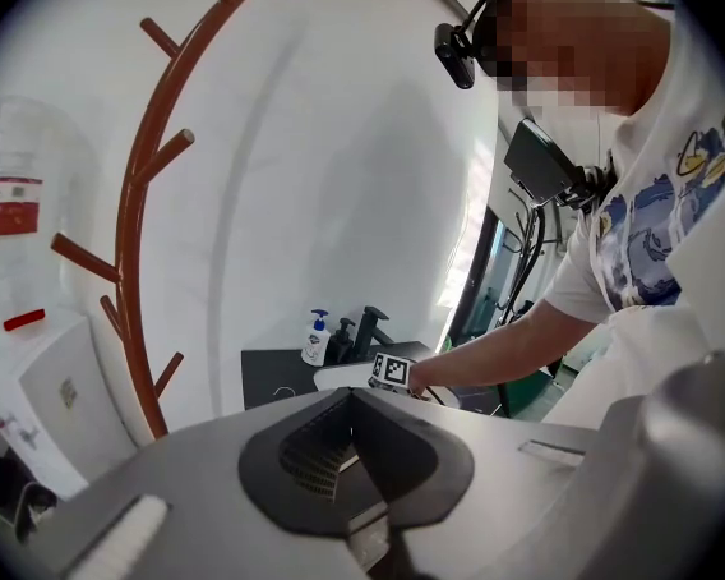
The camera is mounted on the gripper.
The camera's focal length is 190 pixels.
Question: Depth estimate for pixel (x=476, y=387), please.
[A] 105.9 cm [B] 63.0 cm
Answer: [B] 63.0 cm

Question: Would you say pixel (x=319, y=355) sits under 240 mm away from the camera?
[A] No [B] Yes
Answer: [A] No

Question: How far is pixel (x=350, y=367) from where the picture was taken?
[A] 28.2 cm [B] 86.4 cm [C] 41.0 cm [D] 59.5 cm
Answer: [D] 59.5 cm

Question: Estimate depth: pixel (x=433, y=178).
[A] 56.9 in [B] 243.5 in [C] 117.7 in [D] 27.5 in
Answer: [D] 27.5 in

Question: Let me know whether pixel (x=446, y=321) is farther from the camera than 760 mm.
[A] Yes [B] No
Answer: [A] Yes

